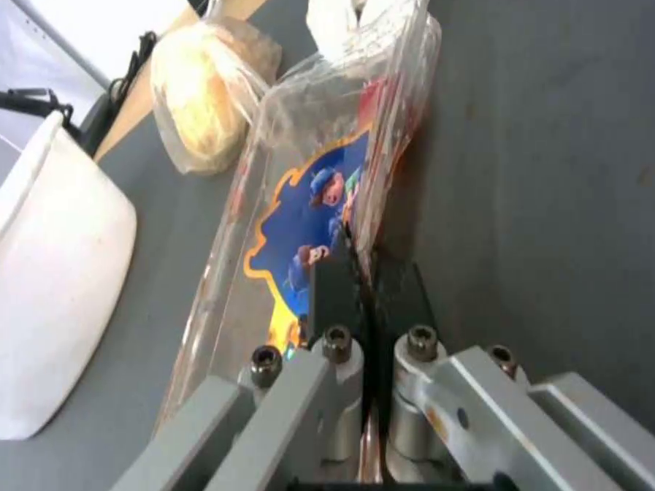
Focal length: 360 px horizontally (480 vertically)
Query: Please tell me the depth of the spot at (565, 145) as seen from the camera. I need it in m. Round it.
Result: around 0.12 meters
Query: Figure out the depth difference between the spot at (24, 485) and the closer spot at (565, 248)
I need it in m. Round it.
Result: around 0.16 meters
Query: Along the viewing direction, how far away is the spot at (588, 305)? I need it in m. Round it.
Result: around 0.10 meters
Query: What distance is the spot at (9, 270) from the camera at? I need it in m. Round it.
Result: around 0.23 meters
